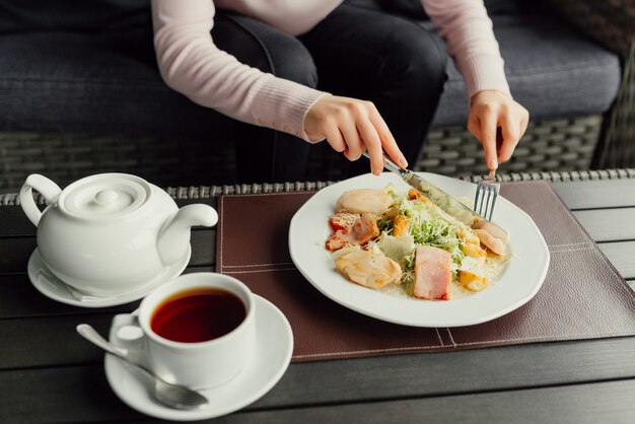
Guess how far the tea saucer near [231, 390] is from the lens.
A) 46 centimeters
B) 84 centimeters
B)
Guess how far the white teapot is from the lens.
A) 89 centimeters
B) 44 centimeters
A)
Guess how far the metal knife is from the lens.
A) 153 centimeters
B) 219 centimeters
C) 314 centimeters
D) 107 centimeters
D)
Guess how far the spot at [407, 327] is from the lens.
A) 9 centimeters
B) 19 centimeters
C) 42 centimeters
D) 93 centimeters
D)
